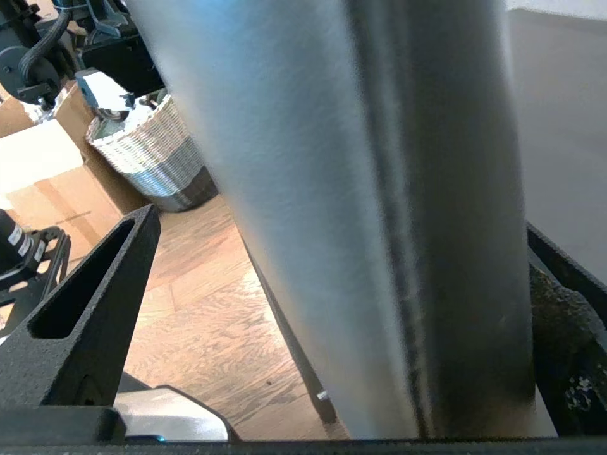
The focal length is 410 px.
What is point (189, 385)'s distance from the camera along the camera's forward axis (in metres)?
0.897

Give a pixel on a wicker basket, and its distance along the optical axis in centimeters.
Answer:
[155,158], 119.1 centimeters

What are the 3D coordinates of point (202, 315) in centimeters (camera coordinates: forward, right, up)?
(104.1, -26.4, -22.7)

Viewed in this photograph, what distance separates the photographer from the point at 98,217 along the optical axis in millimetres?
1258

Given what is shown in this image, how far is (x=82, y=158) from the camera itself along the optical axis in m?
1.139

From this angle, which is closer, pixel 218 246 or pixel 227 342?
pixel 227 342

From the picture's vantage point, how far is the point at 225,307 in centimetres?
103.9

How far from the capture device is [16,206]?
1181mm

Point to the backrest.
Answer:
(360,222)

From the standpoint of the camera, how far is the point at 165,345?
1.003 meters

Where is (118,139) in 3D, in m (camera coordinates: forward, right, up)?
(1.144, -0.531, 0.253)

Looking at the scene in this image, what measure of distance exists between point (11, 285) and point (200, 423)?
318 millimetres

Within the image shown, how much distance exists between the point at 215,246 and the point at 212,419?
0.713 meters

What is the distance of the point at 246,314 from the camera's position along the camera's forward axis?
1.003 metres

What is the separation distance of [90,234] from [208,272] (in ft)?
1.510

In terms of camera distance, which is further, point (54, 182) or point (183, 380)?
point (54, 182)

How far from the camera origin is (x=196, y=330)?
1.010 meters

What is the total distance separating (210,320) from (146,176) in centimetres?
50.3
